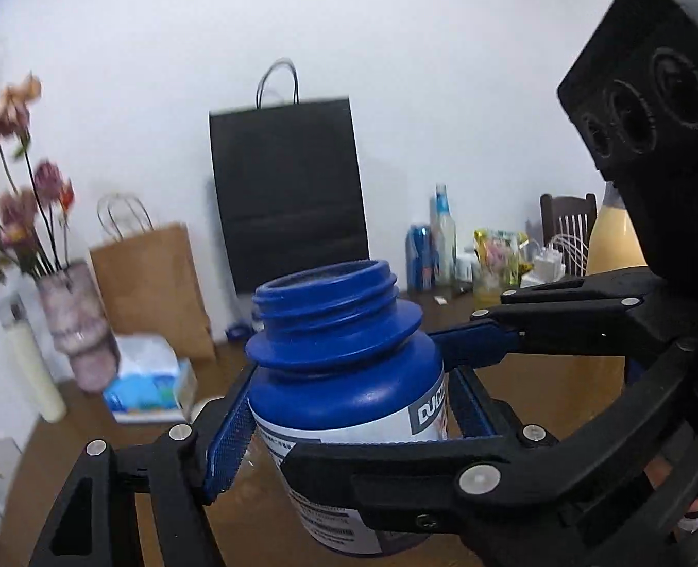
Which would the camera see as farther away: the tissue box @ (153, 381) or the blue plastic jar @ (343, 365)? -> the tissue box
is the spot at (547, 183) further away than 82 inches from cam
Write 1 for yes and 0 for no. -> 0
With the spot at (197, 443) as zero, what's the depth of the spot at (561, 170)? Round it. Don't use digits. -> thirty-seven inches
